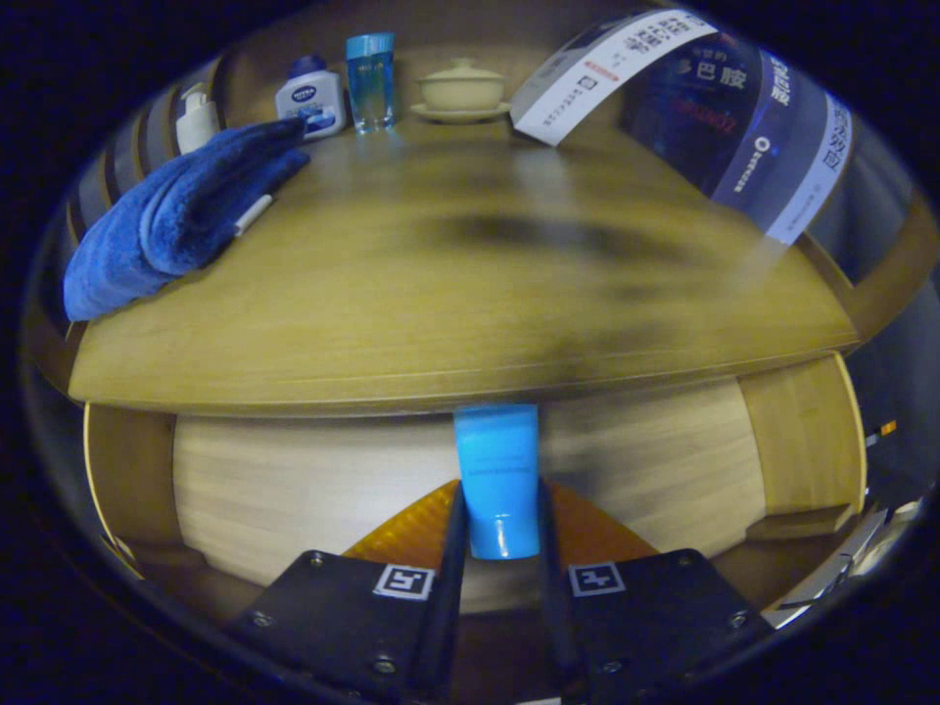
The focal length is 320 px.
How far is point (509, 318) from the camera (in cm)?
8.9
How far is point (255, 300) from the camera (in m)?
0.087
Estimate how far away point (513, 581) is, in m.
0.147
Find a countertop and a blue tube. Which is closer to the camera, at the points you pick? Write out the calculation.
Countertop: at (458, 294), depth ≈ 9.2 cm
Blue tube: at (497, 480), depth ≈ 13.0 cm
Comparison: 9.2 < 13.0
Closer to the camera: countertop
